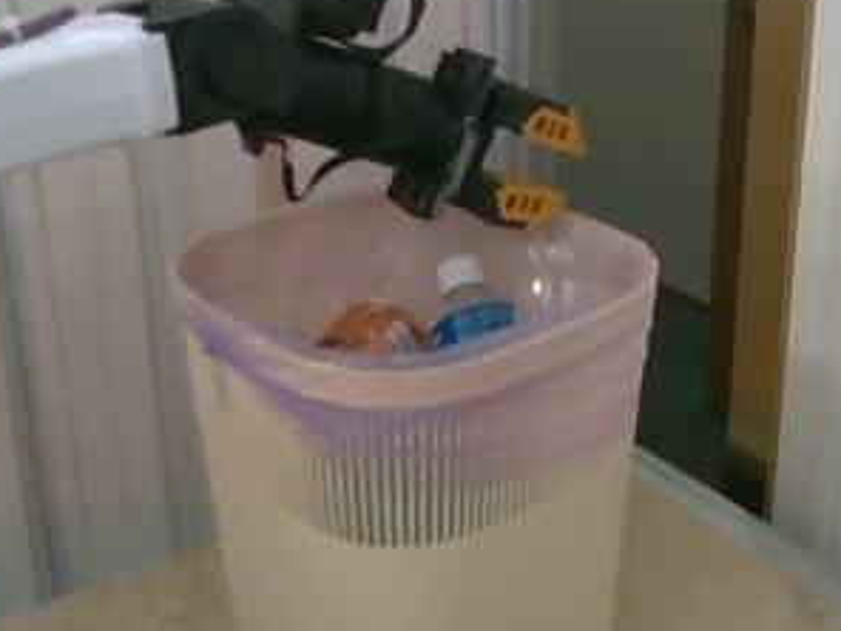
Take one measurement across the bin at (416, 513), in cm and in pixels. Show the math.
Real span ~ 23.9 cm
Edges: (213, 492), (621, 533)
Span in pixels = sqrt((621 - 213)**2 + (533 - 492)**2) = 410 px
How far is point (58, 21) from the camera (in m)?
0.531
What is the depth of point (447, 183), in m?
0.632
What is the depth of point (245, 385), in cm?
57.0
